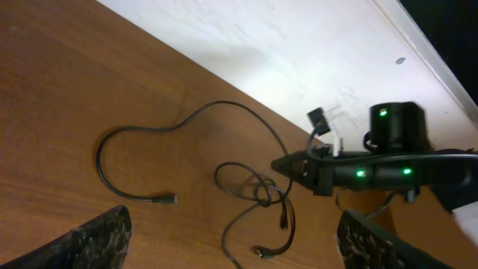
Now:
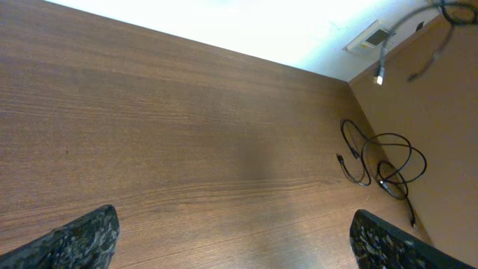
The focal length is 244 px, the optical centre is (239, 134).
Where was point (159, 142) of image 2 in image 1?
[198, 176]
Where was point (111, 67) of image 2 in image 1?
[183, 101]
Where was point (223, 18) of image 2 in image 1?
[286, 90]
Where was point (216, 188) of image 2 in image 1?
[232, 238]
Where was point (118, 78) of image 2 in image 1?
[185, 111]
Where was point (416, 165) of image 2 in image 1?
out of view
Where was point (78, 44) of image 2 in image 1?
[166, 76]
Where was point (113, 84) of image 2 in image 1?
[180, 115]
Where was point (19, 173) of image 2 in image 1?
[87, 163]
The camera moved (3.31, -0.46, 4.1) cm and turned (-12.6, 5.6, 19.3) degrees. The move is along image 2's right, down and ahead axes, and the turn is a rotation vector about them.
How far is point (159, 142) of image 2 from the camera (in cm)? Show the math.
Same point in image 1: (198, 176)
Lens distortion: small
With the camera's turn undone = (198, 176) rotated by (12.6, -5.6, -19.3) degrees = (182, 138)
Shift in x = 182 − 159 = 23 px
Pixels from centre = 182 − 239 = -57 px
Depth = (focal length × move right − pixels from centre × move ahead) ÷ shift = (244 × 3.31 − (-57) × 4.1) ÷ 23 = (807.64 − (-233.7)) ÷ 23 = 1041.34 ÷ 23 = 45.3 cm
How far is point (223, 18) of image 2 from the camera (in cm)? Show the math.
Same point in image 1: (286, 90)
Lens distortion: small
With the camera's turn undone = (286, 90) rotated by (12.6, -5.6, -19.3) degrees = (237, 23)
Shift in x = 237 − 223 = 14 px
Pixels from centre = 237 − 239 = -2 px
Depth = (focal length × move right − pixels from centre × move ahead) ÷ shift = (244 × 3.31 − (-2) × 4.1) ÷ 14 = (807.64 − (-8.2)) ÷ 14 = 815.84 ÷ 14 = 58.3 cm
